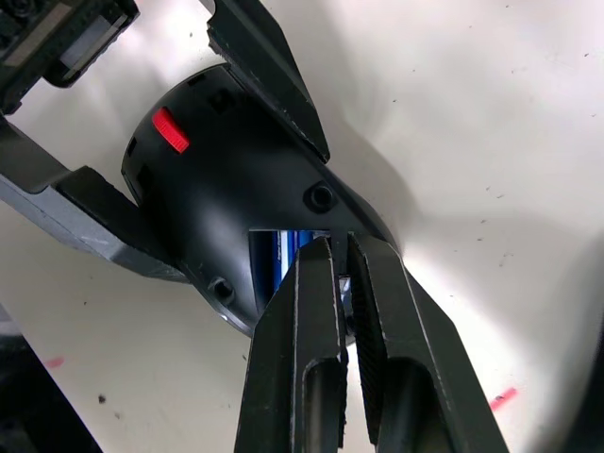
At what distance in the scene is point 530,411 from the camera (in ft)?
0.381

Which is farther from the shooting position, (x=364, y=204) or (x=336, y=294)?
(x=364, y=204)

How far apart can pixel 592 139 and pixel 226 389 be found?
5.85 inches

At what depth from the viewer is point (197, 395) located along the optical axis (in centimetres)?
13.8

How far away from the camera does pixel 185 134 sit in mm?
119

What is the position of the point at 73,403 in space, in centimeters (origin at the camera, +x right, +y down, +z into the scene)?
(-9.2, 7.3, 14.9)

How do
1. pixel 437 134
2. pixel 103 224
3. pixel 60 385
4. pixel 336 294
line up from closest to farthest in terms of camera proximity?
pixel 336 294 → pixel 103 224 → pixel 437 134 → pixel 60 385

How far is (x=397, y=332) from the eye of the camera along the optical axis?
62 mm

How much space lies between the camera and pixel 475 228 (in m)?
0.121

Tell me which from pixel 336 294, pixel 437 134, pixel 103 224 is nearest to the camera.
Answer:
pixel 336 294

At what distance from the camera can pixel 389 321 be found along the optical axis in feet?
0.209

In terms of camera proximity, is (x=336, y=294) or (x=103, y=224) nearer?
(x=336, y=294)

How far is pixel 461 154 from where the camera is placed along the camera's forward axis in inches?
4.79

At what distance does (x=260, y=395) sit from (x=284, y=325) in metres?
0.013

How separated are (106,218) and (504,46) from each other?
0.134 meters

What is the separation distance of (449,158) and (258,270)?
0.073 metres

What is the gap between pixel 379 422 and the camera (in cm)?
6.4

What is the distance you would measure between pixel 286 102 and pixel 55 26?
0.210 ft

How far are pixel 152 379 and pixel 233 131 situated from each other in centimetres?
9.9

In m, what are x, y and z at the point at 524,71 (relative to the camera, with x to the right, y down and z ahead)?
(0.072, -0.049, 0.118)

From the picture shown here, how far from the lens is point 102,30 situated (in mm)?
115

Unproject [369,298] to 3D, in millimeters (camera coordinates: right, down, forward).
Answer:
(13, 14, 70)

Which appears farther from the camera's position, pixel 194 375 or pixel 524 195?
pixel 194 375
